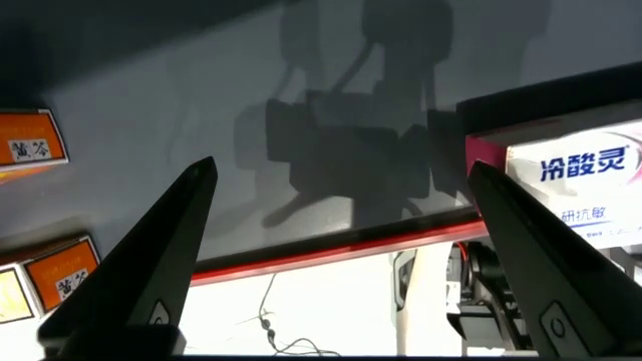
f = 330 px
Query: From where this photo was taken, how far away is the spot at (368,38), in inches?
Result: 7.0
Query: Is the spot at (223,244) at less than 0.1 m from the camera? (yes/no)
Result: no
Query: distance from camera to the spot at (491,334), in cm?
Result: 85.4
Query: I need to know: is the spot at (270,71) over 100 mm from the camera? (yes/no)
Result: yes
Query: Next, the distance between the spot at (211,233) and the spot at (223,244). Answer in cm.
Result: 1.0
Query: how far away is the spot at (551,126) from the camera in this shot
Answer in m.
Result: 0.140
